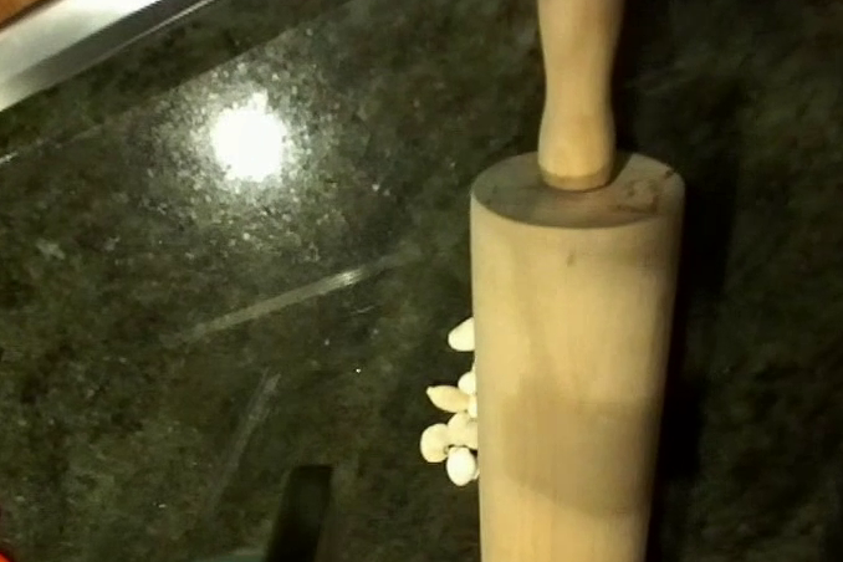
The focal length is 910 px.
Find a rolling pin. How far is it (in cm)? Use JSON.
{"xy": [577, 207], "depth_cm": 26.8}
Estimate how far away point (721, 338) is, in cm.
33.1
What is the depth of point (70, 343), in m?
0.385
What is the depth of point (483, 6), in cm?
28.0
